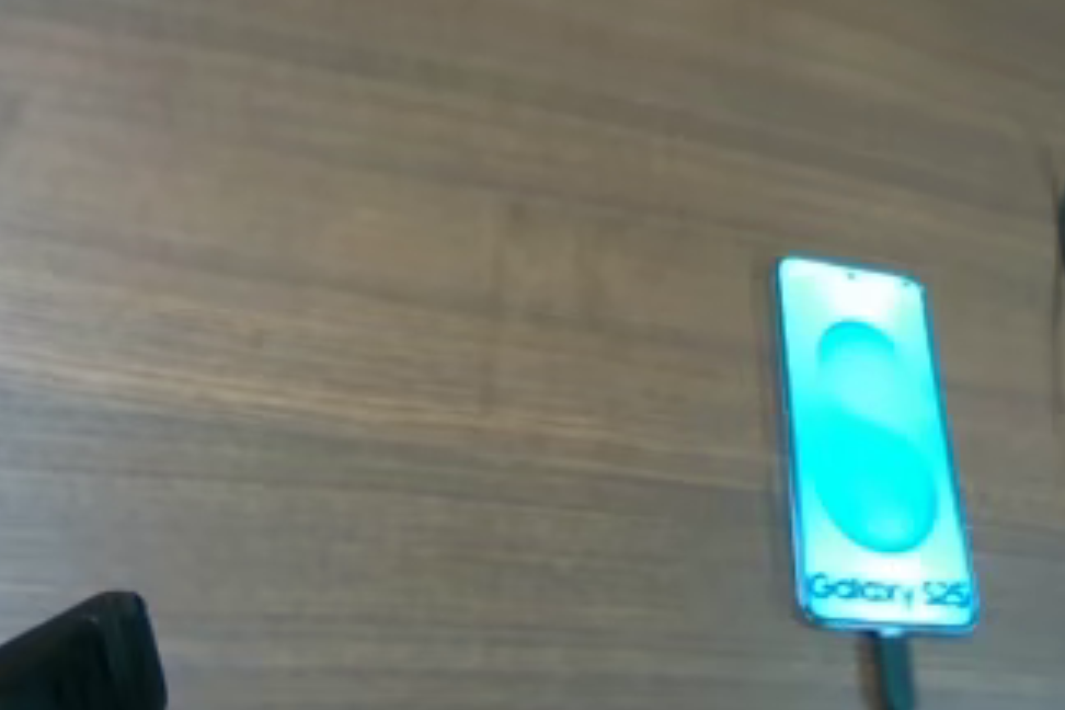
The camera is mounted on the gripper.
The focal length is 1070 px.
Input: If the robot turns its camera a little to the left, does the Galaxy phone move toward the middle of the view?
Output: no
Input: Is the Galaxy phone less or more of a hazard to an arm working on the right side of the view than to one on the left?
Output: more
